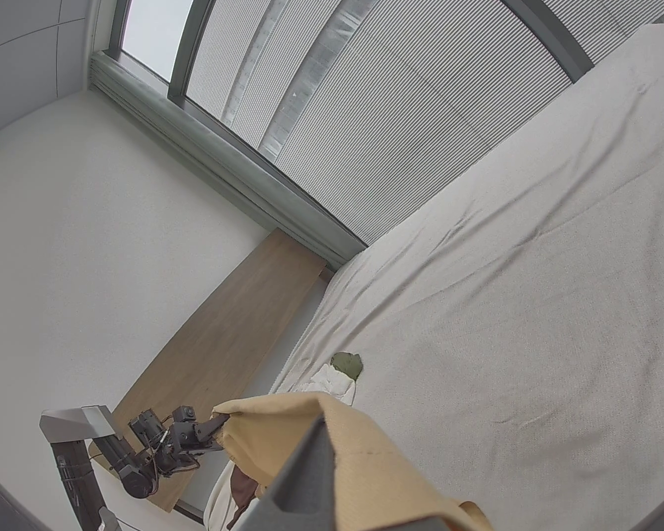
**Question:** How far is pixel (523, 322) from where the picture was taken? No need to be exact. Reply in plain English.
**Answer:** In this image, the depth of pixel (523, 322) is roughly 30 centimetres.

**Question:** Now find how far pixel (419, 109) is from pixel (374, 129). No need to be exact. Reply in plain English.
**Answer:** The actual distance between pixel (374, 129) and pixel (419, 109) is close to 23 centimetres.

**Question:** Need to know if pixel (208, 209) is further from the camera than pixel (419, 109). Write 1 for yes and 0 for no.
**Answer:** 1

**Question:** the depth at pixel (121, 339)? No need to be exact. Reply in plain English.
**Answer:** By my estimate, pixel (121, 339) is 90 centimetres from the camera.

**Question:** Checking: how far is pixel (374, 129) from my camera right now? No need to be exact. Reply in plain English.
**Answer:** Pixel (374, 129) is at a depth of 114 centimetres.

